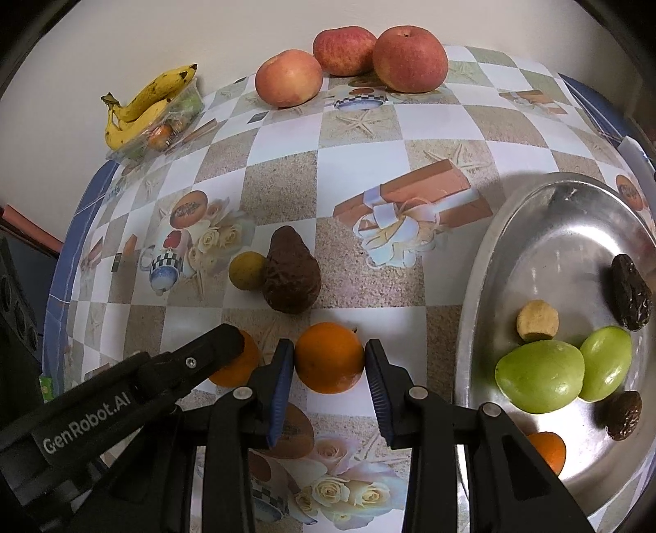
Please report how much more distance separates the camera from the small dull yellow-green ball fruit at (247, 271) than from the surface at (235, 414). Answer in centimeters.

About 7.9 cm further away.

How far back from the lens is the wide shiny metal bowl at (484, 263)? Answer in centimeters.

Depth: 9.8 cm.

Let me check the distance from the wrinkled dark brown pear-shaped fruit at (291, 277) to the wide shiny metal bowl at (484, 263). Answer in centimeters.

About 9.3 cm, straight-line.

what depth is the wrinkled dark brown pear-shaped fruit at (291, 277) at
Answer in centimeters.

12.6 cm.

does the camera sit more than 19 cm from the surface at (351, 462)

no

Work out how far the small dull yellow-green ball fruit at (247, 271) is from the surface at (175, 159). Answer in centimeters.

About 23.3 cm, straight-line.

